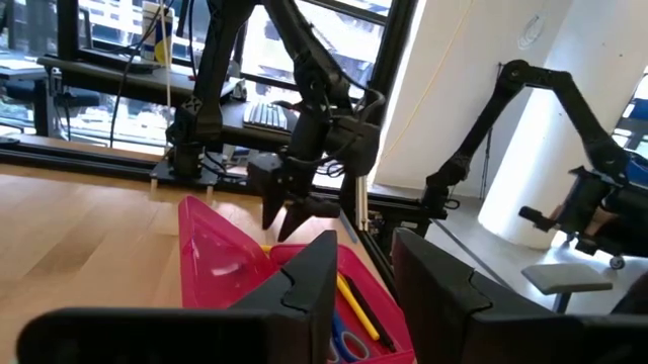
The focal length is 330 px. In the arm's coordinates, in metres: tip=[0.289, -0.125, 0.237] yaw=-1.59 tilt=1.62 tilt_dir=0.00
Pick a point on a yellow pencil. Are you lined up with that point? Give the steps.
Yellow pencil: at (345, 291)
Spot straight below the gripper: below the image
Offset right in the image: about 0.075 m
Offset up in the image: about 0.303 m
Image right, in the arm's axes = (cos(yaw), sin(yaw)) = (cos(-1.59), sin(-1.59)) = (-0.019, -1.000)
Image up, in the arm's axes = (-sin(yaw), cos(yaw)) = (1.000, -0.019)
Move = offset right * image right + offset up * image up = 0.075 * (-0.019, -1.000) + 0.303 * (1.000, -0.019) = (0.302, -0.081) m
Target = tip + move = (0.289, -0.125) + (0.302, -0.081) = (0.591, -0.206) m
Distance to move = sqrt(0.302^2 + (-0.081)^2) = 0.313 m
Lined up (within 0.02 m)? 0.313 >= 0.02, so no
